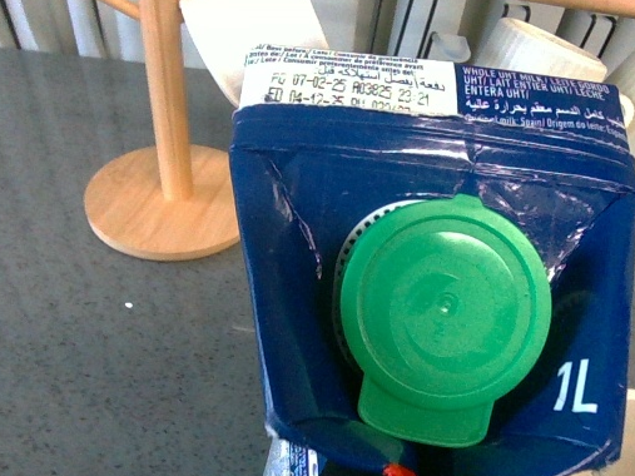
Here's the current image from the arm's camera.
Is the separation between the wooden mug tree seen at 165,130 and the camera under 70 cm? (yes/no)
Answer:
yes
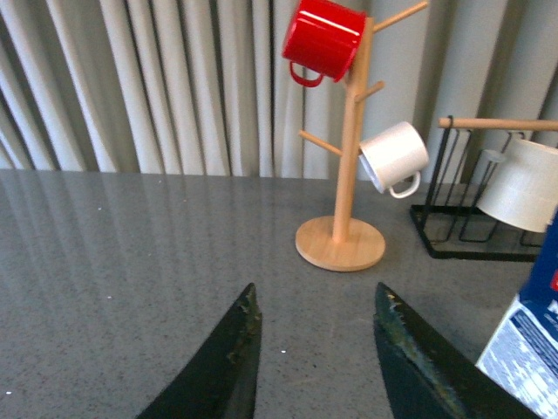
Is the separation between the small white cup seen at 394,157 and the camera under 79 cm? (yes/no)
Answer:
yes
